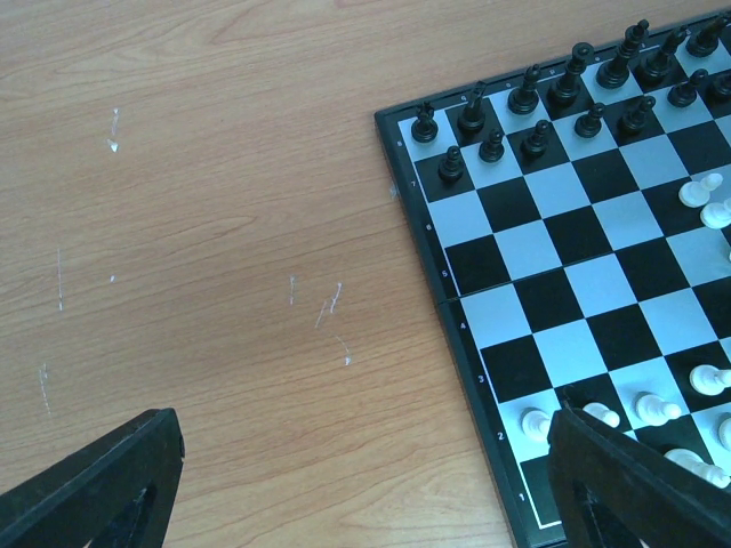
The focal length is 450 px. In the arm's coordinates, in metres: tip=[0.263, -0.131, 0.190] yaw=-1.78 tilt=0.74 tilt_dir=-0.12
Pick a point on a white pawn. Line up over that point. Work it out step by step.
White pawn: pixel (693, 194)
Spot straight below the gripper: (389, 425)
Offset right in the image ~ 0.182 m
Offset up in the image ~ 0.129 m
Image right, in the arm's axes = (cos(yaw), sin(yaw)) = (cos(-1.78), sin(-1.78)) = (-0.208, -0.978)
Image up, in the arm's axes = (-sin(yaw), cos(yaw)) = (0.978, -0.208)
Move = offset right * image right + offset up * image up = 0.182 * (-0.208, -0.978) + 0.129 * (0.978, -0.208) = (0.088, -0.205) m
Target = tip + move = (0.263, -0.131) + (0.088, -0.205) = (0.351, -0.336) m
Distance to move = sqrt(0.088**2 + (-0.205)**2) = 0.223 m
Already lined up (within 0.02 m)? 0.223 >= 0.02, so no
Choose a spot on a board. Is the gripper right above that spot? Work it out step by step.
Board: pixel (579, 285)
Spot straight below the gripper: (389, 425)
Offset right in the image ~ 0.113 m
Offset up in the image ~ 0.077 m
Image right, in the arm's axes = (cos(yaw), sin(yaw)) = (cos(-1.78), sin(-1.78)) = (-0.208, -0.978)
Image up, in the arm's axes = (-sin(yaw), cos(yaw)) = (0.978, -0.208)
Move = offset right * image right + offset up * image up = 0.113 * (-0.208, -0.978) + 0.077 * (0.978, -0.208) = (0.052, -0.127) m
Target = tip + move = (0.263, -0.131) + (0.052, -0.127) = (0.315, -0.258) m
Distance to move = sqrt(0.052**2 + (-0.127)**2) = 0.137 m
Lined up (within 0.02 m)? 0.137 >= 0.02, so no
